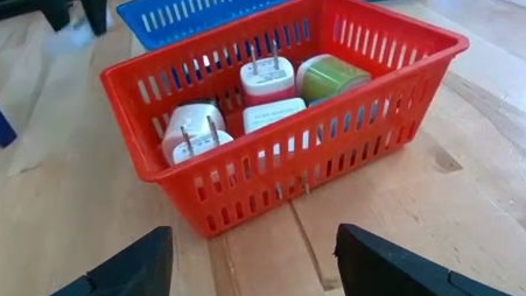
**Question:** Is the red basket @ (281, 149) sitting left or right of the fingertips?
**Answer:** Right.

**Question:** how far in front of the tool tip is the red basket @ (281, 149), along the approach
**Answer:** 5.9 cm.

